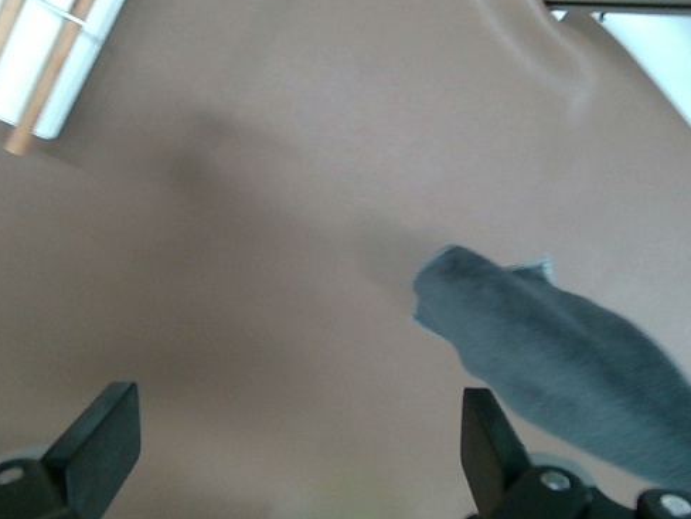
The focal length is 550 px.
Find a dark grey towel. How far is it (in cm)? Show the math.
Position in the image: (565, 360)
Endpoints: (574, 443), (643, 336)
Size in pixels = √((643 - 574)² + (443 - 336)²) = 127 px
Real size ≈ 5.6 cm
Distance from the camera = focal length × real size / size in pixels = 550 × 5.6 / 127 = 24.3 cm
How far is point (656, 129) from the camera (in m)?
0.877
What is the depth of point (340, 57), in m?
0.631
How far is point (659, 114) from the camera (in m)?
0.867
